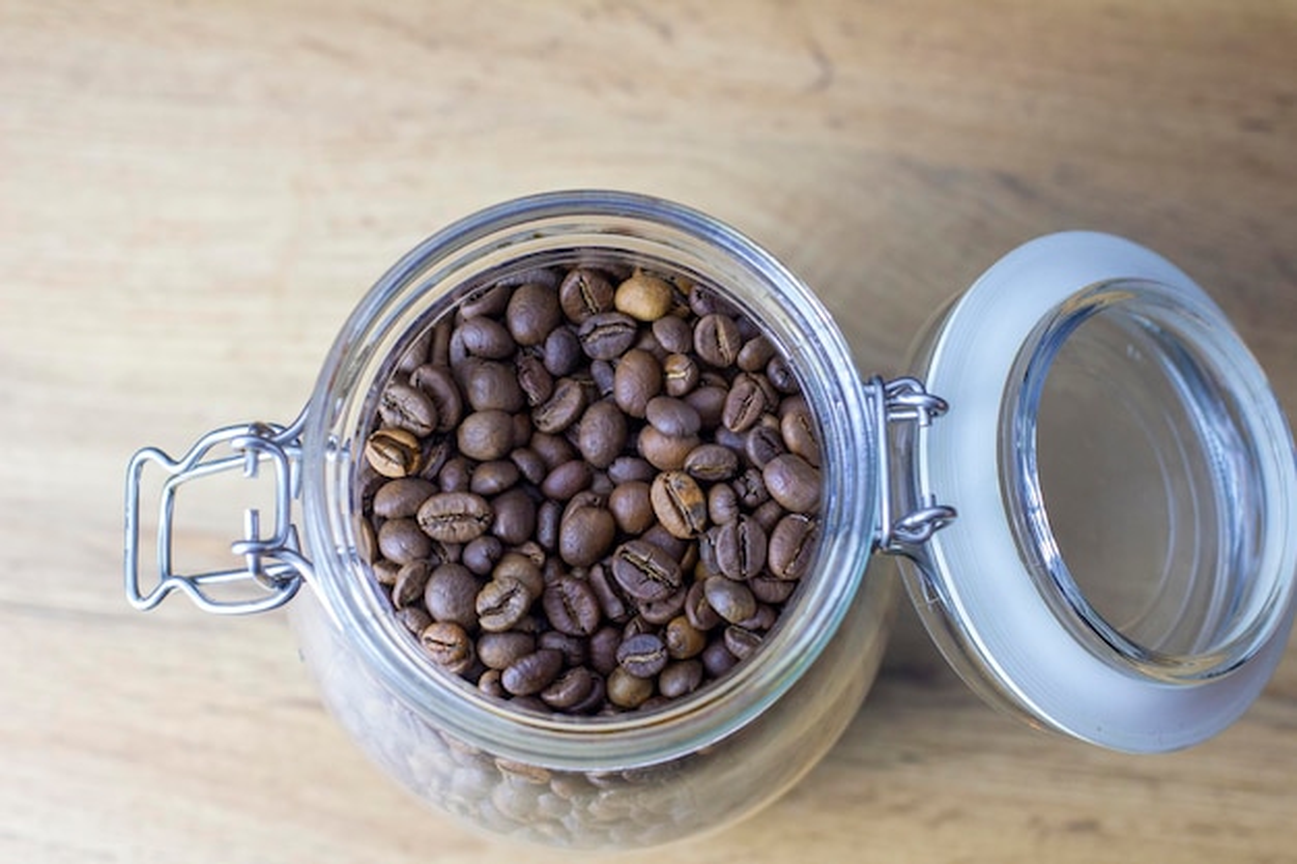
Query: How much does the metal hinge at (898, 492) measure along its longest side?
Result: ~1.2in
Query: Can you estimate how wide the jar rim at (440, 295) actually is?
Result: ~3.9in
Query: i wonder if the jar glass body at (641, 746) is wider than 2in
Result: yes
